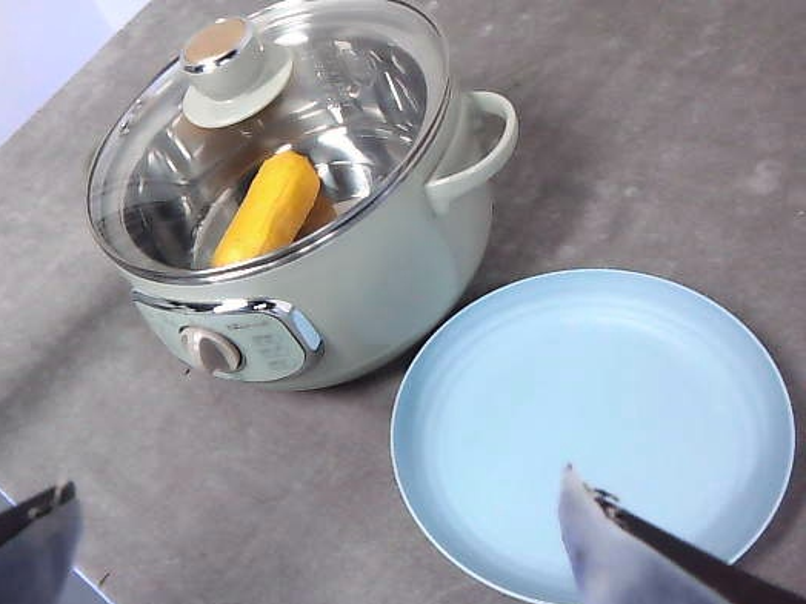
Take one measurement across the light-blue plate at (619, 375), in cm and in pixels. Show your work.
Physical size ≈ 19.8 cm
Opposite edges: (402, 490), (778, 374)
Size in the image = √((778 − 402)² + (490 − 374)²) = 393 px
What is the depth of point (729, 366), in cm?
36.9
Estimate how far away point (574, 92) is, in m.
0.54
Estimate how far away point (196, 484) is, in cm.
46.5
